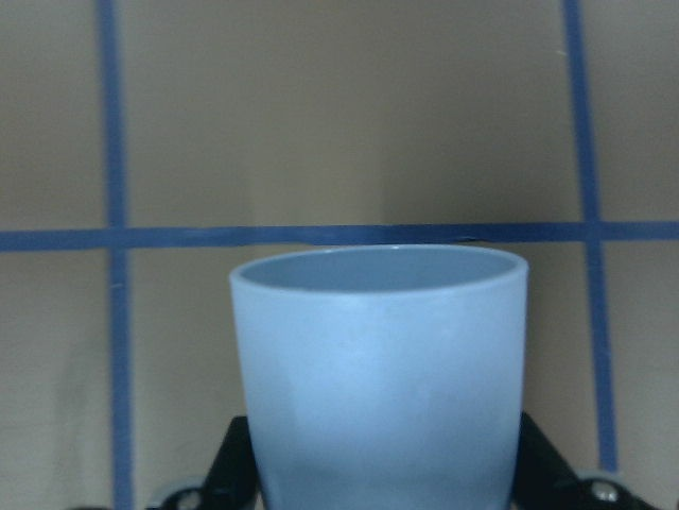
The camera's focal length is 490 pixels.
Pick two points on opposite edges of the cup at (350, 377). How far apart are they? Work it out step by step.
Actual size: about 8.1 cm
Opposite edges: (242, 377), (523, 377)
Apparent size = 523 - 242 = 281 px
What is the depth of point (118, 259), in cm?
23.8
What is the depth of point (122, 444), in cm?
23.3
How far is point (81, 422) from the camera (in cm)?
23.2
